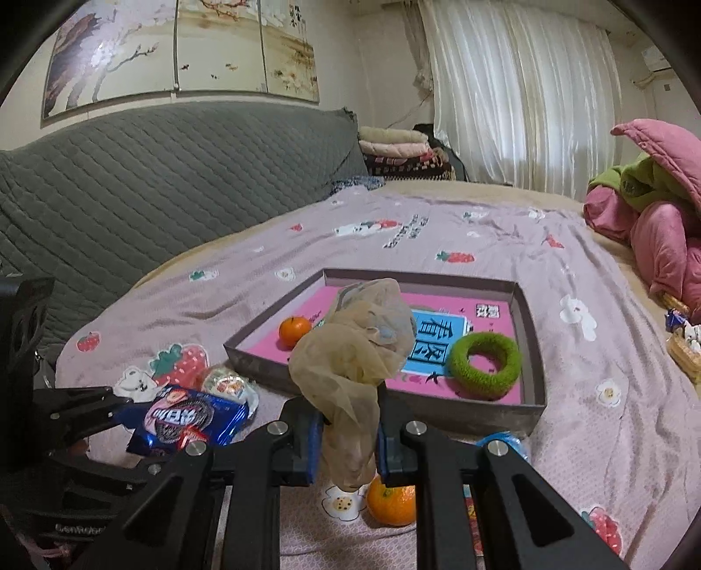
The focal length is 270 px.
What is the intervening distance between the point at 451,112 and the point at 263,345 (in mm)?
2778

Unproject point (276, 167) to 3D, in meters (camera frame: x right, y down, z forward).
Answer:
(-0.316, -0.611, 1.041)

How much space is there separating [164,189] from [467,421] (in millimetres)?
907

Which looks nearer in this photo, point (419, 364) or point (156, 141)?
point (419, 364)

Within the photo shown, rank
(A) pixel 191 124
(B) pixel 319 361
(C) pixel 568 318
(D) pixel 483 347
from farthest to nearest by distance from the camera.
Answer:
1. (A) pixel 191 124
2. (C) pixel 568 318
3. (D) pixel 483 347
4. (B) pixel 319 361

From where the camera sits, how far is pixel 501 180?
2.126m

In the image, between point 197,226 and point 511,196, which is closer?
point 197,226

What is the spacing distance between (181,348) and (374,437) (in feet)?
1.067

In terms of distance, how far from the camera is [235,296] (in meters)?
0.431

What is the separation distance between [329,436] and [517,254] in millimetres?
532

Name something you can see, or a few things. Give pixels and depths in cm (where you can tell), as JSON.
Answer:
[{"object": "bed", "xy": [592, 395]}, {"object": "crumpled tan mesh bag", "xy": [357, 347]}, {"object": "grey tray", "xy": [537, 351], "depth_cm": 19.5}, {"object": "tangerine", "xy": [295, 330], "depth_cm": 29.0}]

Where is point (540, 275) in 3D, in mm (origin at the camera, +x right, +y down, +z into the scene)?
(332, -54, 376)

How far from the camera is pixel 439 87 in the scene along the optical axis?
1861 mm

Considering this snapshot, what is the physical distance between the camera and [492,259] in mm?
457

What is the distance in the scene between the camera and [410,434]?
7.5cm

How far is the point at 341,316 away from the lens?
0.117 m

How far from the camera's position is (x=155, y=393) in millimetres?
247

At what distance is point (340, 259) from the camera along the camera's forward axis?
0.520 meters
